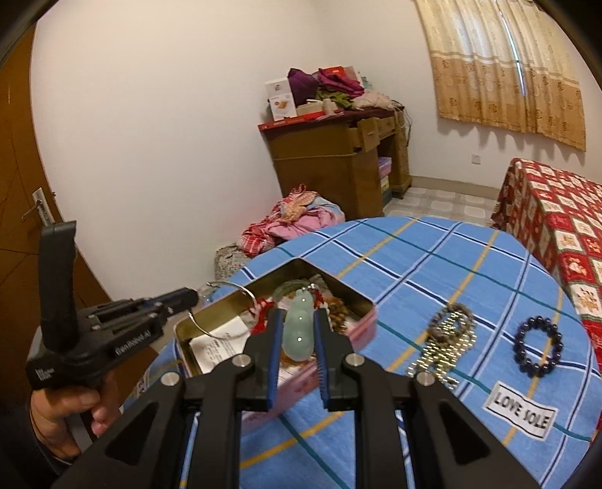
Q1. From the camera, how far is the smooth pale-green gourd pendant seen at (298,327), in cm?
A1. 11.3 cm

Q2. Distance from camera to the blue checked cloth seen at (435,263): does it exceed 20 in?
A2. No

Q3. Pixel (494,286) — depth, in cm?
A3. 23.8 cm

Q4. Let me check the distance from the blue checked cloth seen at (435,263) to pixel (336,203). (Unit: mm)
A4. 1070 mm

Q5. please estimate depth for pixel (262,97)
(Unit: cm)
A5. 127.3 cm

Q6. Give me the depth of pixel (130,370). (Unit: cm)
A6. 70.3 cm

